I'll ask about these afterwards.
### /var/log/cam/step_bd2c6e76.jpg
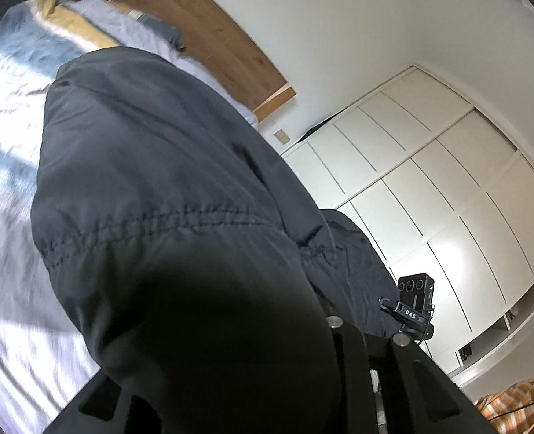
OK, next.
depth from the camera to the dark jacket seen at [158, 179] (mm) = 94
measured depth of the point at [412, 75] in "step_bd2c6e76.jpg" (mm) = 1534
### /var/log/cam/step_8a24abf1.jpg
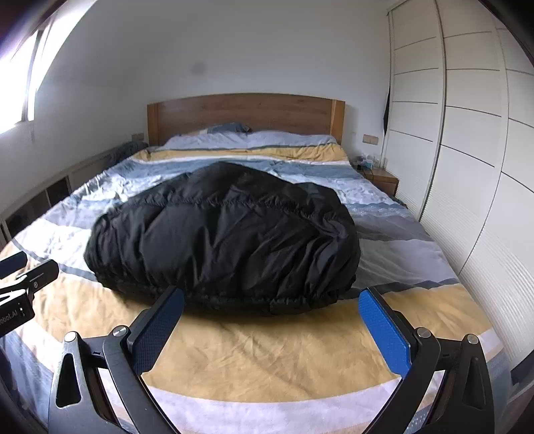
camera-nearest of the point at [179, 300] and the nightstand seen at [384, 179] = point at [179, 300]
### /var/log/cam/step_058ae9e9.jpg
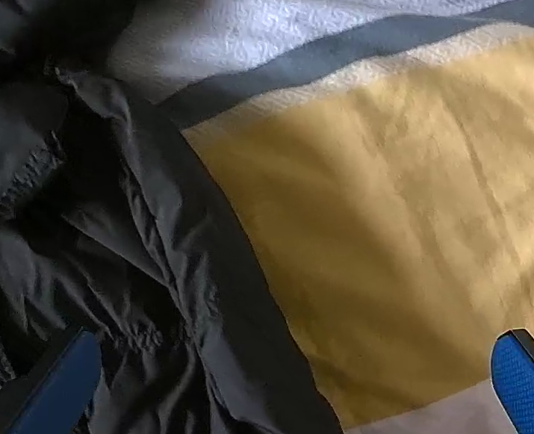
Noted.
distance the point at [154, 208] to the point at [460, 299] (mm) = 144
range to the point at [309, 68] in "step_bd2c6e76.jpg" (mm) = 1474
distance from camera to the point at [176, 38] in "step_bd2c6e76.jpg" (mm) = 935
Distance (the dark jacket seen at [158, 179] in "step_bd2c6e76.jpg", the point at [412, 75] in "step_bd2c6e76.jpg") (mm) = 2476
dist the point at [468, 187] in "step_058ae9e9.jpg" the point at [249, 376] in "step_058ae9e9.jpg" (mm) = 133
